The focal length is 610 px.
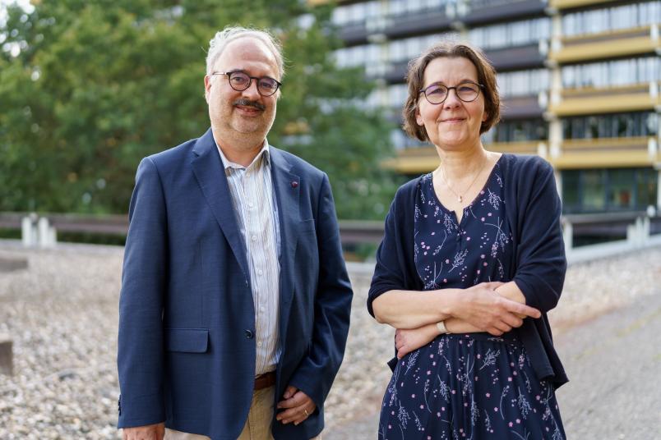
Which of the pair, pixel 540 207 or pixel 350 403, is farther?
pixel 350 403

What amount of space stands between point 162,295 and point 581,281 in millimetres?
10272

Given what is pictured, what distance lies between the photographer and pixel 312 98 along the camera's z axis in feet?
78.6

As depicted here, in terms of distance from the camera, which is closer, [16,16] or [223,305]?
[223,305]

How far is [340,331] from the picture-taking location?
2.60 m

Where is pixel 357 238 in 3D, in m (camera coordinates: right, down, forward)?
(0.57, 0.40, 13.12)

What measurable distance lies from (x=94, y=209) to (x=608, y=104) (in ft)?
93.9

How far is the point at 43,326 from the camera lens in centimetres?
801

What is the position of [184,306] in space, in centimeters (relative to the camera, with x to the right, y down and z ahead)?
(-54, 32, 225)

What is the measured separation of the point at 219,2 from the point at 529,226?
21.1 metres

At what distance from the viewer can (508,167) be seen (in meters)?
2.20

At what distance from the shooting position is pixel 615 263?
13.7 meters

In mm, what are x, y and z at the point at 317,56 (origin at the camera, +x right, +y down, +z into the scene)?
(-474, -6097, 22719)

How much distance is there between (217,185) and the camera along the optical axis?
2.33 metres

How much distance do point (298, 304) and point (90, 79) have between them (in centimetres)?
1972

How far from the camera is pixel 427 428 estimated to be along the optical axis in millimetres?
2135

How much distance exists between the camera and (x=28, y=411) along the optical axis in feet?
15.6

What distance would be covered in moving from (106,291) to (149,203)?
9119 mm

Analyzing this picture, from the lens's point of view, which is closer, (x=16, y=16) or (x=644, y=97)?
(x=16, y=16)

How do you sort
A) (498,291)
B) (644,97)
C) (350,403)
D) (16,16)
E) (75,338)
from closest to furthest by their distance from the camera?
1. (498,291)
2. (350,403)
3. (75,338)
4. (16,16)
5. (644,97)

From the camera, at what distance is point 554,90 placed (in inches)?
1465

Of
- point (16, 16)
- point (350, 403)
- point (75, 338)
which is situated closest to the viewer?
point (350, 403)

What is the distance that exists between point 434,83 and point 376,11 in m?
43.3
